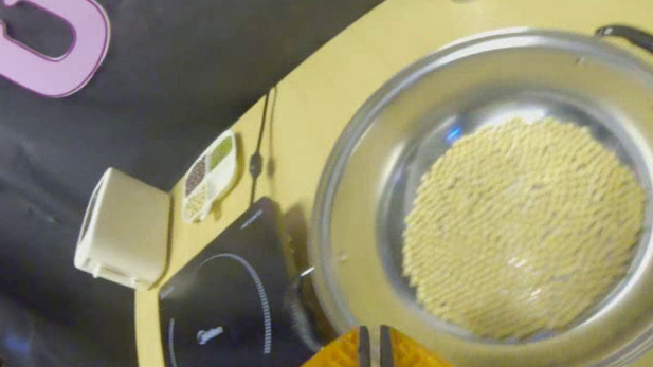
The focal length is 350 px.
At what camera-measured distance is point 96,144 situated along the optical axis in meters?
0.522

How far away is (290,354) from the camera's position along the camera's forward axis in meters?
0.226

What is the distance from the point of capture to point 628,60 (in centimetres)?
14.3

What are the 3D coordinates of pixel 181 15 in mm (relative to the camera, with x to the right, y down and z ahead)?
(-244, -307, 451)

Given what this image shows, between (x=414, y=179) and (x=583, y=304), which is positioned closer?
(x=583, y=304)

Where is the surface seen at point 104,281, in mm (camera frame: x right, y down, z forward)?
(-526, 250, 634)

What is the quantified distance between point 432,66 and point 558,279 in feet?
0.677

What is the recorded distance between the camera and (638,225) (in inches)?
5.68

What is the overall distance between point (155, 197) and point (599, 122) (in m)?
0.688

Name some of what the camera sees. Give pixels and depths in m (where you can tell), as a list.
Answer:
- pot (520,208)
- cooktop (218,319): 0.299 m

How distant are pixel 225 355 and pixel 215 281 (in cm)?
9.5

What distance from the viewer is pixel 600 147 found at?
0.179m

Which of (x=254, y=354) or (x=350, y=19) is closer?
(x=254, y=354)

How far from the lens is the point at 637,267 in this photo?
13.4cm

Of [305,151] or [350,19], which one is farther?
[350,19]

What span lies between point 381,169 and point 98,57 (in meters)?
0.525

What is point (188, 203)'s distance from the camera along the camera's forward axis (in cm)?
55.1

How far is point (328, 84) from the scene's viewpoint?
492 mm
